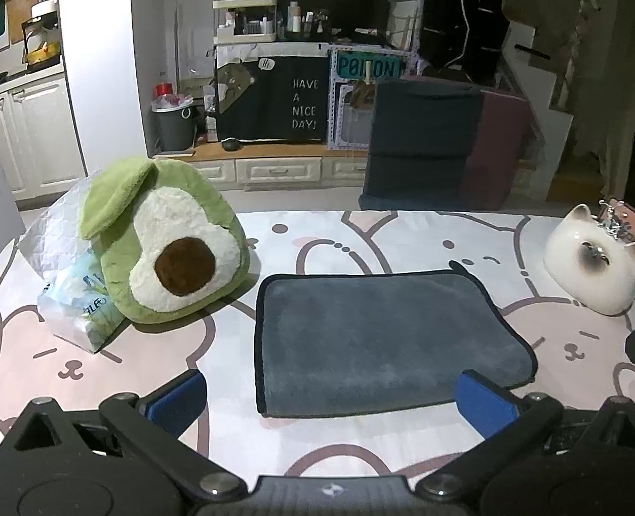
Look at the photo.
the spot at pixel (x=316, y=359) observed depth	0.374 m
camera-to-spot at pixel (x=449, y=124) distance	1.151 m
the spot at pixel (x=385, y=177) depth	1.256 m
lens-to-spot at pixel (x=426, y=384) distance	0.343 m
